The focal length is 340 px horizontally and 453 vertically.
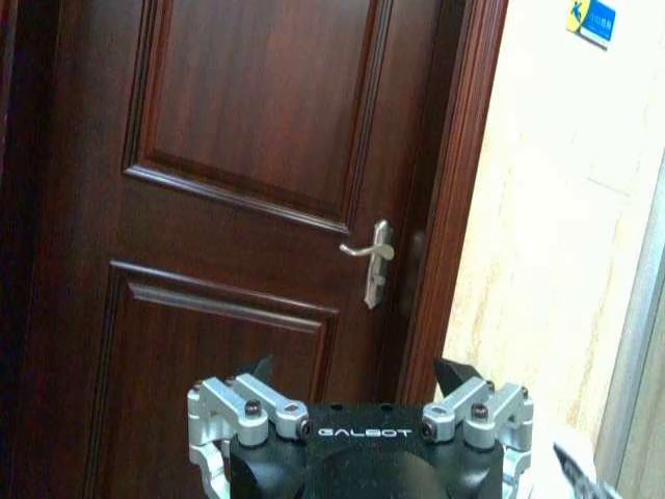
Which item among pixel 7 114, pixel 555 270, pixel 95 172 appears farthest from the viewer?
pixel 555 270

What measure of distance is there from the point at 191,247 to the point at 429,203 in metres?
0.478

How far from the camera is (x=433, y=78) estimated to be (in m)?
0.728

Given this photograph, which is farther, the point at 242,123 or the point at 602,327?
the point at 602,327

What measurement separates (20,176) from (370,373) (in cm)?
68.7

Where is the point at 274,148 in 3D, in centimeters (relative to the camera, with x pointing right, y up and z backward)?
(-12.9, 15.7, -68.0)

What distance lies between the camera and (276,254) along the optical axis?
0.701m

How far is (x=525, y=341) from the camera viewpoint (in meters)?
0.756

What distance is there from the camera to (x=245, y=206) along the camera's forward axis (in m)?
0.676

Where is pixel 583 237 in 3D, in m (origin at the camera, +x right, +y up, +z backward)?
(0.558, 0.025, -0.771)

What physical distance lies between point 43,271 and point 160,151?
258mm

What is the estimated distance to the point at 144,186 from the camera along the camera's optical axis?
2.056 feet

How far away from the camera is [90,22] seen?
577mm

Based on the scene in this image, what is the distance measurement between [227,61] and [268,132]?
122mm

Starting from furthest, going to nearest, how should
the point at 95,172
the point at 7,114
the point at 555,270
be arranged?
1. the point at 555,270
2. the point at 95,172
3. the point at 7,114

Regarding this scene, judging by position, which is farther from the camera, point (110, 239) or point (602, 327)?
point (602, 327)

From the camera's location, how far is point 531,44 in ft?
2.301

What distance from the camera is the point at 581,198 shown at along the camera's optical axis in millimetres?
761

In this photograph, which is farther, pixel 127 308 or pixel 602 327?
pixel 602 327

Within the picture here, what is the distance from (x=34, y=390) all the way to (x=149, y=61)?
0.496 m

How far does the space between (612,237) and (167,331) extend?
3.267ft

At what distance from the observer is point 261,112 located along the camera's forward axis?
667 millimetres

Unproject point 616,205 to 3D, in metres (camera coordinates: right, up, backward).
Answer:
(0.647, 0.082, -0.788)
